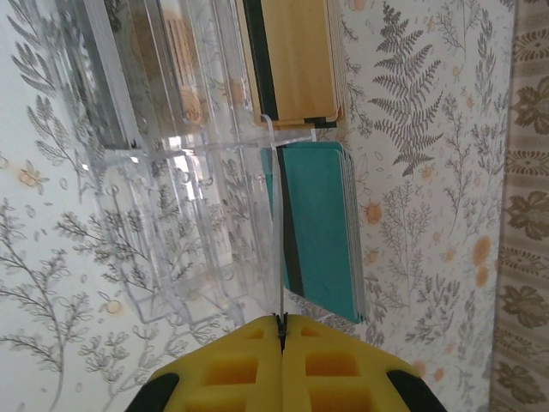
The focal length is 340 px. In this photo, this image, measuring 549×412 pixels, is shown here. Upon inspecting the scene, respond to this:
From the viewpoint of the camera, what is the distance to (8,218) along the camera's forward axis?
0.186m

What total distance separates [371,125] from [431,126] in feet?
0.270

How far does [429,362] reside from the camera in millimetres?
426

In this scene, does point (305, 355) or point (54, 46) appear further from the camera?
point (54, 46)

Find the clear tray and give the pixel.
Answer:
(171,257)

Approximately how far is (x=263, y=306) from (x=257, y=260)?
4.2 cm

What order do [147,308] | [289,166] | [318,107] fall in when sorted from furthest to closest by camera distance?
[147,308]
[289,166]
[318,107]

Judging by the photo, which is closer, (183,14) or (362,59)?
(183,14)

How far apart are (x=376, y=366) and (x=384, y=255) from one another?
0.295m

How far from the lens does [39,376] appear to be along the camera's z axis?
8.24 inches

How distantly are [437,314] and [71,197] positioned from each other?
1.348 feet

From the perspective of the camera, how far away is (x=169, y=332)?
0.807 feet

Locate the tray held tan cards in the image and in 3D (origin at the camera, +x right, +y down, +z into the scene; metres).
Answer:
[296, 60], at (0.008, -0.061, 0.141)

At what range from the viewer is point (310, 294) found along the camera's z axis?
182 mm

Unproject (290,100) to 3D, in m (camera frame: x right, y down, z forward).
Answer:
(0.006, -0.047, 0.151)

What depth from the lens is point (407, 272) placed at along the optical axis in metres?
0.367

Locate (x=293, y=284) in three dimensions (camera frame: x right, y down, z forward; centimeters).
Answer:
(1.0, 4.5, 19.1)

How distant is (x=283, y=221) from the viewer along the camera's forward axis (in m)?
0.175

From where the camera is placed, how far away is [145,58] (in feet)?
0.668
